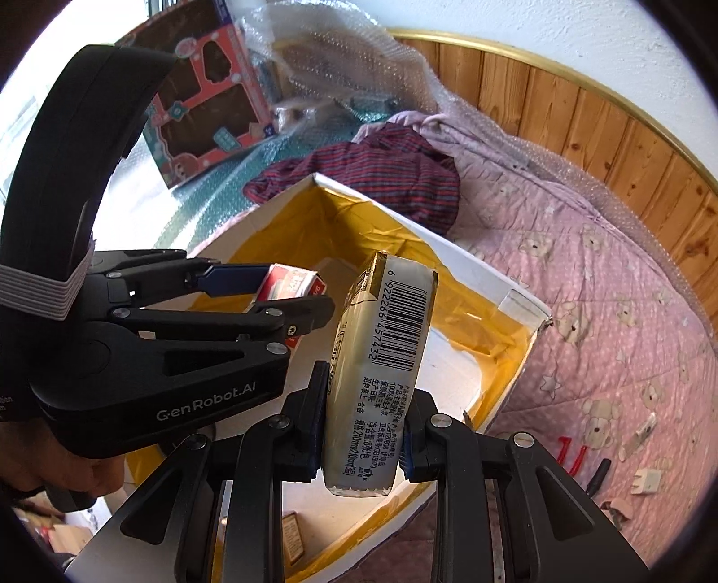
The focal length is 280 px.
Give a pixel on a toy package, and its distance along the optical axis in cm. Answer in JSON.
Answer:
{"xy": [207, 103], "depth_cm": 43.1}

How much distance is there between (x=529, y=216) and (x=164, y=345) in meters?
0.45

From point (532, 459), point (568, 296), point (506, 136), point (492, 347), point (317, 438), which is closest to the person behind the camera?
point (532, 459)

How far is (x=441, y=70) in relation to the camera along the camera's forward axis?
39.1 cm

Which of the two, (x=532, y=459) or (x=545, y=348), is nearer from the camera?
(x=532, y=459)

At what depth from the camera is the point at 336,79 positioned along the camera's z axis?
486 millimetres

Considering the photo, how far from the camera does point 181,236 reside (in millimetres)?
402

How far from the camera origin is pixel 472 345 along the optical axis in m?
0.23

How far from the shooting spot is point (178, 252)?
0.457 feet

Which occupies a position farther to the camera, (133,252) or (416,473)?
(133,252)

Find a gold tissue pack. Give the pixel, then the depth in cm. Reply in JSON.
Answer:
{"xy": [382, 372], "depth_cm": 7.8}

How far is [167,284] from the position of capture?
119 millimetres

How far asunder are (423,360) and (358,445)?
0.19 metres

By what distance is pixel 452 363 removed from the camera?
0.25 m

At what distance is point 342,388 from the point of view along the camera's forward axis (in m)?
0.08

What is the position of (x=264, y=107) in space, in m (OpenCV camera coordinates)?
(-0.198, -0.414, 0.478)

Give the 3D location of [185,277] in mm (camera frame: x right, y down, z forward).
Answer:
(-92, -11, 129)

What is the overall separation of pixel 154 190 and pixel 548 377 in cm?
85.4

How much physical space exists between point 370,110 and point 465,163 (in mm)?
253
